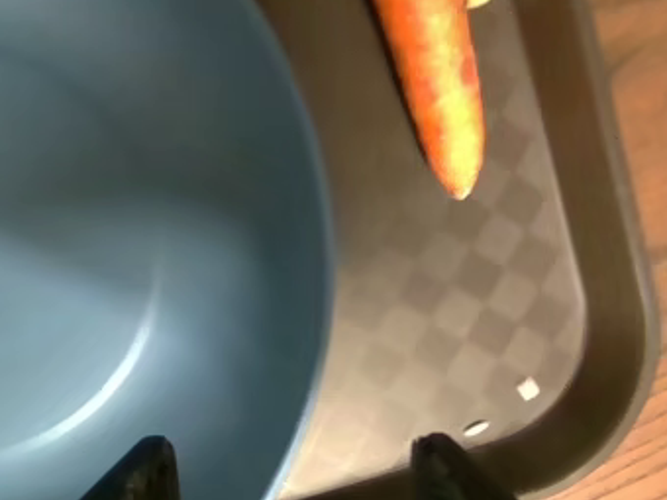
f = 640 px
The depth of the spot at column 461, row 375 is 192 mm.
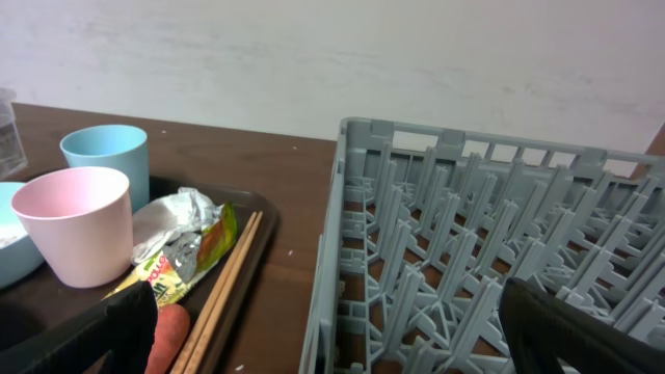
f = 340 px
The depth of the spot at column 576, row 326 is 64 mm.
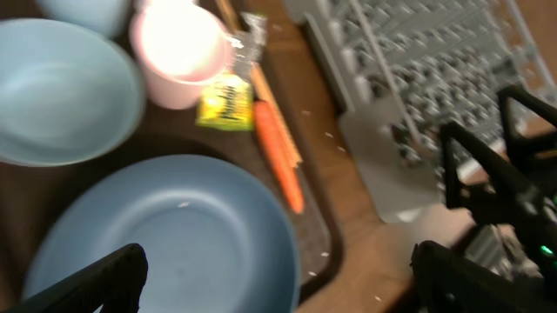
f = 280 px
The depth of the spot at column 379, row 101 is 340 mm.
